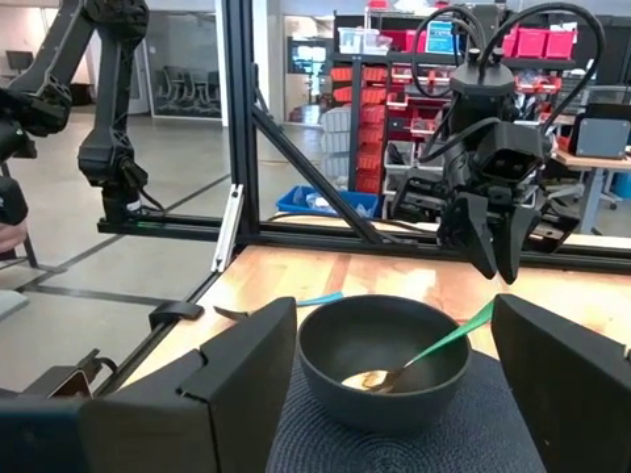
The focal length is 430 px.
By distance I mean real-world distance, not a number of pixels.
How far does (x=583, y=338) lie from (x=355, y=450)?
314 mm

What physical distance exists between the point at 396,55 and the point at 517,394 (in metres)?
2.349

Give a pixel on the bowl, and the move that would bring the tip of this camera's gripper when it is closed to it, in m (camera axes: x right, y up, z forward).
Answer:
(381, 355), offset (0.047, -0.100, 0.315)

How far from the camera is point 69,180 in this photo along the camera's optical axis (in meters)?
4.152

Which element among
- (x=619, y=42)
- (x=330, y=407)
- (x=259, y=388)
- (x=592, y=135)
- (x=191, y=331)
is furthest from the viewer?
(x=619, y=42)

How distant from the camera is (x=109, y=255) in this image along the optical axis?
8.847 ft

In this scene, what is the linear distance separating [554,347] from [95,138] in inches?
31.62

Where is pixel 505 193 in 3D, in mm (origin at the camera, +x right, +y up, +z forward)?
(183, 41, 395)

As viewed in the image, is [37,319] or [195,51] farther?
[195,51]

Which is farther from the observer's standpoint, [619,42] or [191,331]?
[619,42]

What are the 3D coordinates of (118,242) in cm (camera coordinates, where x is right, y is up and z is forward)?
(-128.0, -3.9, 289.4)

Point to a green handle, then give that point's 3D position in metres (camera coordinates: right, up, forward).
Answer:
[447, 338], at (0.118, -0.091, 0.371)

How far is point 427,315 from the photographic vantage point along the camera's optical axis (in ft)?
1.349

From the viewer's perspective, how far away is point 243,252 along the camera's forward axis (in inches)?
28.72

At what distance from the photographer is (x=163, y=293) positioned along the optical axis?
89.00 inches

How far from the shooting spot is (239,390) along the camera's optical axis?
6.9cm

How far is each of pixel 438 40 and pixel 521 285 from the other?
5.856 feet

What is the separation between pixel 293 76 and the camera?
495.7cm

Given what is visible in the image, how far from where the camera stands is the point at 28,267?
2.523 metres
